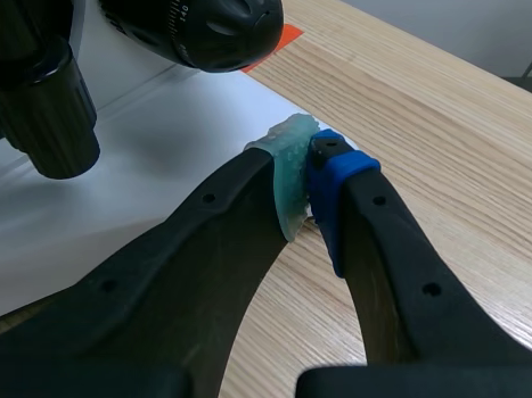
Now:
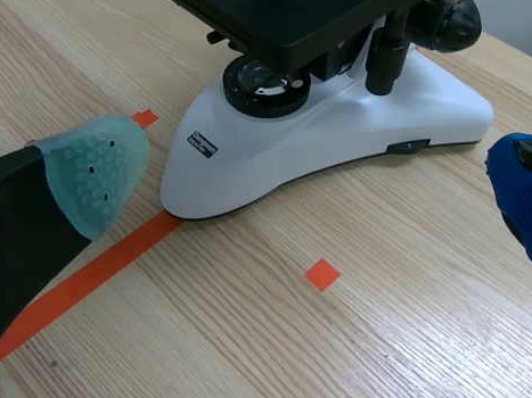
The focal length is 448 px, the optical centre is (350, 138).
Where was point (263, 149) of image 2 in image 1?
out of view
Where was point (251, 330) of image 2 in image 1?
out of view
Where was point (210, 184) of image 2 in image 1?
out of view
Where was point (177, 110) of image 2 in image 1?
out of view
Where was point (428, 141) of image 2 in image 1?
hidden
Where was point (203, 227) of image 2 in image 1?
out of view
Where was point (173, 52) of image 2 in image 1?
out of view
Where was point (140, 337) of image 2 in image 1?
out of view
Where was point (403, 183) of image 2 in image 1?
hidden
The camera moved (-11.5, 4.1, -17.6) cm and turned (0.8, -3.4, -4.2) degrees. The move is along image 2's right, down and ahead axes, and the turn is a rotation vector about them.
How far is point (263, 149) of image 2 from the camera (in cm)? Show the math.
In image 1: out of view, so can't triangulate
Estimated depth: about 31.8 cm
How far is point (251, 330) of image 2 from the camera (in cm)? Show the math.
In image 1: out of view, so can't triangulate
Estimated depth: about 29.6 cm
